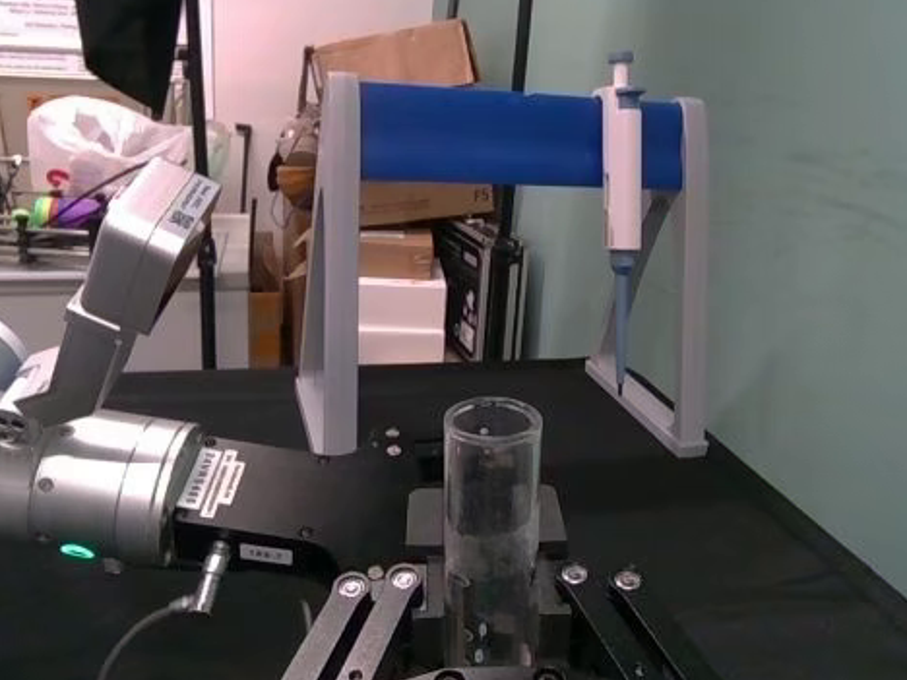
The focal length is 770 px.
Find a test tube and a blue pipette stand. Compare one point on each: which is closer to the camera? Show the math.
Test tube: at (493, 500), depth ~ 14.4 cm
Blue pipette stand: at (499, 132), depth ~ 55.6 cm
Depths: 14.4 < 55.6
Closer: test tube
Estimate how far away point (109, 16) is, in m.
1.01
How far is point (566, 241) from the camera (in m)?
1.61
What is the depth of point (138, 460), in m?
0.30
